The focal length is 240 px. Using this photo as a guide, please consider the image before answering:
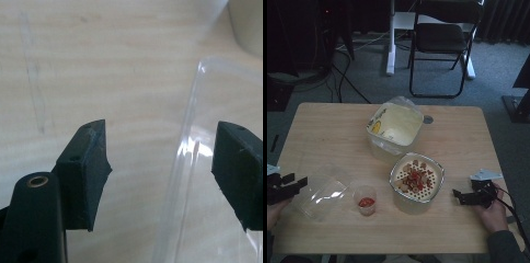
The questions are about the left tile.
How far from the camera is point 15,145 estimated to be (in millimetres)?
174

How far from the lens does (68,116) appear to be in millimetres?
196

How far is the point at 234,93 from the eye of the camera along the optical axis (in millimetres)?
248

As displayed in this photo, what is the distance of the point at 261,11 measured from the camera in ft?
0.865

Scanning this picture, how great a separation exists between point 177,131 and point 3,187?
0.140 meters

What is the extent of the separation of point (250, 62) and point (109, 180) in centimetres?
23.2

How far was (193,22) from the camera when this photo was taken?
1.017ft

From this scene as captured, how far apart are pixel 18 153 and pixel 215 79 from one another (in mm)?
205

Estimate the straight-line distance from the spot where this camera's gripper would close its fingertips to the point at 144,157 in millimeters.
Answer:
78

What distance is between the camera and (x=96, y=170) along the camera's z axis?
0.086 m

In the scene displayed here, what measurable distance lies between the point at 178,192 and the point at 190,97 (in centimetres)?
9.9

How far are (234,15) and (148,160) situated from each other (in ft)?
0.858

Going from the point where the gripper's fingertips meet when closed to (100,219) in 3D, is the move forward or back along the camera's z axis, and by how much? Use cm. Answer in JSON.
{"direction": "forward", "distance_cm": 4.6}

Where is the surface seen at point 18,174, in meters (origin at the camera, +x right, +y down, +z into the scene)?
(-0.077, 0.030, 0.163)

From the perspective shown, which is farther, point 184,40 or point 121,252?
point 184,40

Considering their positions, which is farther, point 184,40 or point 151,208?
point 184,40

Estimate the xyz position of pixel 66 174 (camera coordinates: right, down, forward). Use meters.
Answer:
(-0.020, 0.013, 0.074)

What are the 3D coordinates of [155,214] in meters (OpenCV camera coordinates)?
(0.017, 0.058, 0.166)

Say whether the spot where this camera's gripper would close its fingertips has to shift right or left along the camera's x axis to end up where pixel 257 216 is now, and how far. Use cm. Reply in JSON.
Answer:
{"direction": "right", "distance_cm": 2.8}

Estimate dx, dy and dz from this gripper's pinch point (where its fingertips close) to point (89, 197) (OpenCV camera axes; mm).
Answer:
(-28, 15, -34)

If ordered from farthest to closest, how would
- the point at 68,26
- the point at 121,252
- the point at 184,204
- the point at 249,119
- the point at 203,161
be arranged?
the point at 68,26, the point at 249,119, the point at 203,161, the point at 184,204, the point at 121,252

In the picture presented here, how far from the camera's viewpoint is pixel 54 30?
249mm

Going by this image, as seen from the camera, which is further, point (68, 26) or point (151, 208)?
point (68, 26)

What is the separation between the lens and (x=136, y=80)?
0.764 feet

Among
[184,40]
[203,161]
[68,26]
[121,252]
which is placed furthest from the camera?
[184,40]

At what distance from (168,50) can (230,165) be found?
0.206 metres

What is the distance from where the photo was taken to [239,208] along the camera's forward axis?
84 mm
